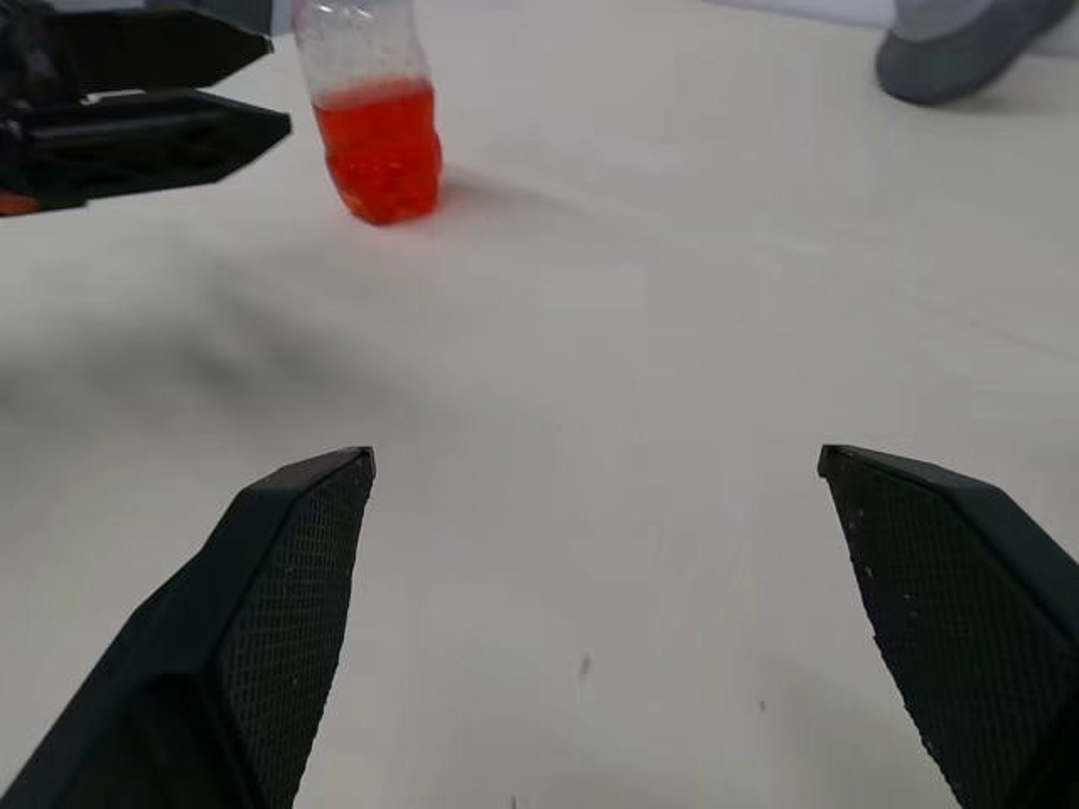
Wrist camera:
will need to grip the red drink, how wide is it
[A] 15.0 cm [B] 9.5 cm [C] 6.0 cm [D] 3.8 cm
C
So how far away from us is the red drink in this picture?
[A] 55.0 cm [B] 34.7 cm [C] 13.9 cm [D] 22.0 cm
B
